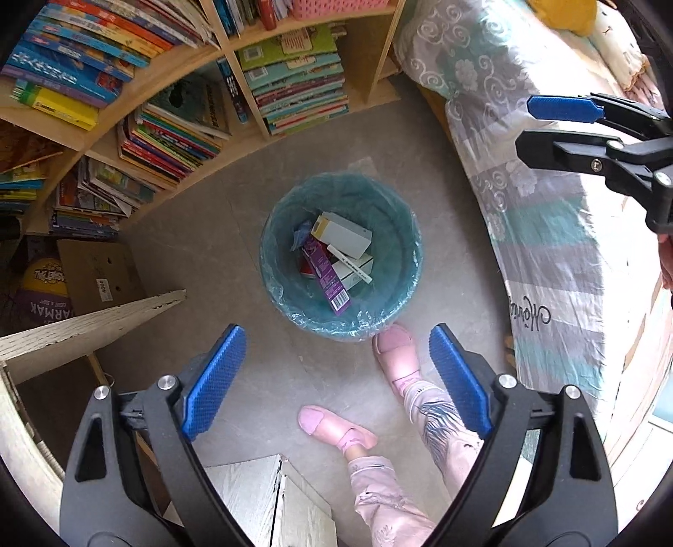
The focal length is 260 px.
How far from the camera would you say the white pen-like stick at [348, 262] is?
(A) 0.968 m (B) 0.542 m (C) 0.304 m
(B) 0.542 m
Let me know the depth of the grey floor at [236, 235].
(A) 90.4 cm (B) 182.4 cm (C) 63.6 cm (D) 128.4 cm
(C) 63.6 cm
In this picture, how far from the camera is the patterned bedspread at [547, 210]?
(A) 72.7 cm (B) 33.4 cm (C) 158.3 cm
(B) 33.4 cm
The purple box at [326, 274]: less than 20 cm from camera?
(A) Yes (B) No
(B) No
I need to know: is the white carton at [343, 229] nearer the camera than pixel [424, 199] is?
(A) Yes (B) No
(A) Yes
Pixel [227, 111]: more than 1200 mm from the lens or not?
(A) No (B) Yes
(A) No
